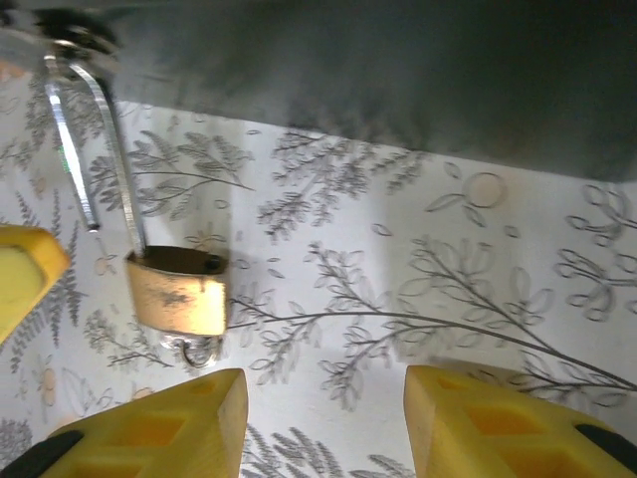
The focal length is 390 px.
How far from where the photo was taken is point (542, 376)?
3.34 inches

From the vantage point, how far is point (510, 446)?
0.191ft

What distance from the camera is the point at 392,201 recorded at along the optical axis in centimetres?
10.6

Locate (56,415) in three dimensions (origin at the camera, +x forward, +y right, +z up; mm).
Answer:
(181, -125, -83)

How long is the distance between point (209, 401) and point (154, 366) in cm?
8.9

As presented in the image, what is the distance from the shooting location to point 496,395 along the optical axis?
73 millimetres

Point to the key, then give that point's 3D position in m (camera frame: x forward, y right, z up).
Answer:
(199, 351), at (0.138, -0.043, -0.040)

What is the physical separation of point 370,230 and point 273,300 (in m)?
0.039

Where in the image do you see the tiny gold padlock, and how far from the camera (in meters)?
[179, 294], 0.115 meters

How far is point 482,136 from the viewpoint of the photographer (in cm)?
8.1

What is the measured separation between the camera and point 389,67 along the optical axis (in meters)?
0.065

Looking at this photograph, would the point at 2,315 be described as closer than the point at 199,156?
Yes

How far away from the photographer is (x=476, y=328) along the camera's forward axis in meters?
0.092

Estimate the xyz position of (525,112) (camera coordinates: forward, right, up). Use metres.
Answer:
(0.066, 0.035, 0.022)

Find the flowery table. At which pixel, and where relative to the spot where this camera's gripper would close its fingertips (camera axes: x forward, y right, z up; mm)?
(418, 298), offset (7, 24, 20)

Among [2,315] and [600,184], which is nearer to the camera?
[600,184]

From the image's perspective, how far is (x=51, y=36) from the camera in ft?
0.274

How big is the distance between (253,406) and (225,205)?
0.068 m

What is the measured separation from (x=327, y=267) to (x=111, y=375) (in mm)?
113
